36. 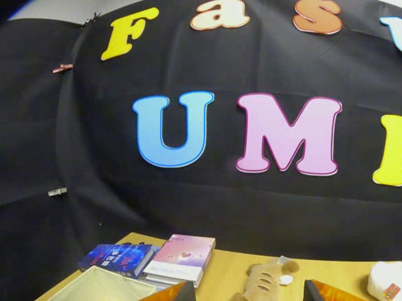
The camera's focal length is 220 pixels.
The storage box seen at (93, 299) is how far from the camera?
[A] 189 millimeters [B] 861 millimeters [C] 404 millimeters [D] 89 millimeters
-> [C] 404 millimeters
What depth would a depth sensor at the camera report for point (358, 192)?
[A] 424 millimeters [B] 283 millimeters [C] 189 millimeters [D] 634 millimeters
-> [D] 634 millimeters
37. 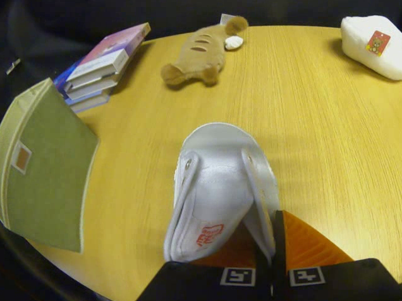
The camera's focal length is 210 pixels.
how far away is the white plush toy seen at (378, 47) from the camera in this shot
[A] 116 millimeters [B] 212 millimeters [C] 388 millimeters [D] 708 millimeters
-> [B] 212 millimeters
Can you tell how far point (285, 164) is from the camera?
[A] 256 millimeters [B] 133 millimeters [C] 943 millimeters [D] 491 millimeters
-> [A] 256 millimeters
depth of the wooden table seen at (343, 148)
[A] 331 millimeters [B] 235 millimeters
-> [B] 235 millimeters
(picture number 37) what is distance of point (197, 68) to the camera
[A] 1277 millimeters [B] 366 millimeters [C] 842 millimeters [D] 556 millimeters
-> [B] 366 millimeters
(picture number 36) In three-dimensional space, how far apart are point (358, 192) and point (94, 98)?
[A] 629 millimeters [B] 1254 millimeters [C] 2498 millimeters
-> [B] 1254 millimeters
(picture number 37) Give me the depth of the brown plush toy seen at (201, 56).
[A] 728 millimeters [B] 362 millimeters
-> [B] 362 millimeters
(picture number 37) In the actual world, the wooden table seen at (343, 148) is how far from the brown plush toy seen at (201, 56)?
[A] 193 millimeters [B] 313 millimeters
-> [B] 313 millimeters
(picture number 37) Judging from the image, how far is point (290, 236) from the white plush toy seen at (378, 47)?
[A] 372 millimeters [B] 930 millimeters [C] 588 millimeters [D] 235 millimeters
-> [A] 372 millimeters
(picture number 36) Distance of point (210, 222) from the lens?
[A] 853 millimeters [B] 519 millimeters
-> [A] 853 millimeters
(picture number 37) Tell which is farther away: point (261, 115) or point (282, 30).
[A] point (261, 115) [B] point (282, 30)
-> [B] point (282, 30)
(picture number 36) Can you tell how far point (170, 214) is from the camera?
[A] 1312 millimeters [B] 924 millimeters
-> [B] 924 millimeters
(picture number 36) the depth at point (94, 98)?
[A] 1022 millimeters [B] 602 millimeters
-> [A] 1022 millimeters
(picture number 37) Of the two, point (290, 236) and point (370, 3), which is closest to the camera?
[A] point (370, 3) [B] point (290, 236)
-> [B] point (290, 236)
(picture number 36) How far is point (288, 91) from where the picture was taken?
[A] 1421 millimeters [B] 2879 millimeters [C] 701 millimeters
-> [C] 701 millimeters
